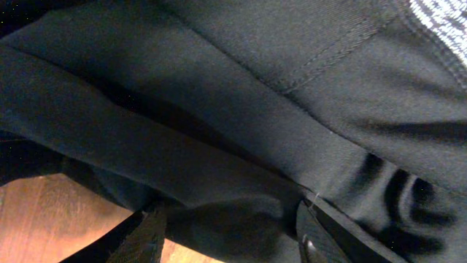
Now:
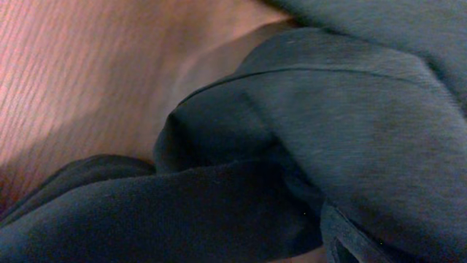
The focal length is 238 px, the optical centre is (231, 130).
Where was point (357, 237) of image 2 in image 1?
on the gripper
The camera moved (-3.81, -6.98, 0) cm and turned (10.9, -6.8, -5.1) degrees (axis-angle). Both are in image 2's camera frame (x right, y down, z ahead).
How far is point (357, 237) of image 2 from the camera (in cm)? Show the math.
Match in image 1: it moves with the camera, so can't triangulate
Depth ≈ 6.8 cm
